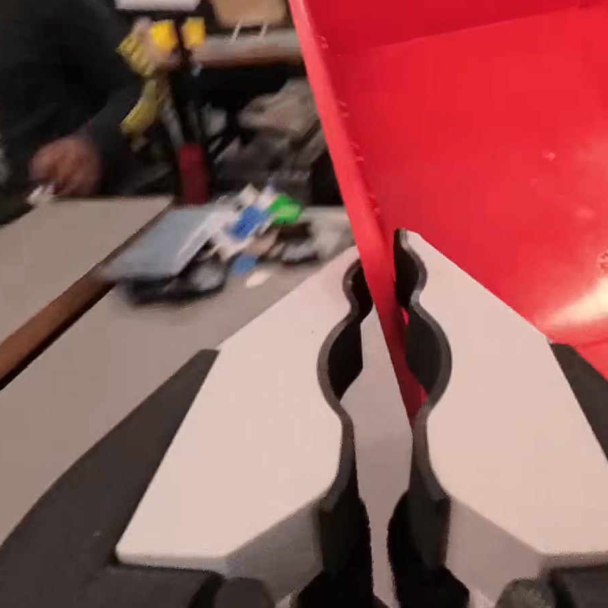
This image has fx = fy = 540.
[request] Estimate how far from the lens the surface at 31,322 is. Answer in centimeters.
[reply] 67.4 cm
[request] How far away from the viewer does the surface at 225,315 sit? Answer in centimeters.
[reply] 65.2 cm
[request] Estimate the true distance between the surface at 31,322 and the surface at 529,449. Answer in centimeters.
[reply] 68.4 cm
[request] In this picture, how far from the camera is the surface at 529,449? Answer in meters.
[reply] 0.073 m
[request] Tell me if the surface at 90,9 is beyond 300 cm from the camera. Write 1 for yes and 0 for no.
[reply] 0
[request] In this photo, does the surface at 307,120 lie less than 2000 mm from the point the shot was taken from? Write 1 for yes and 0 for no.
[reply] 0
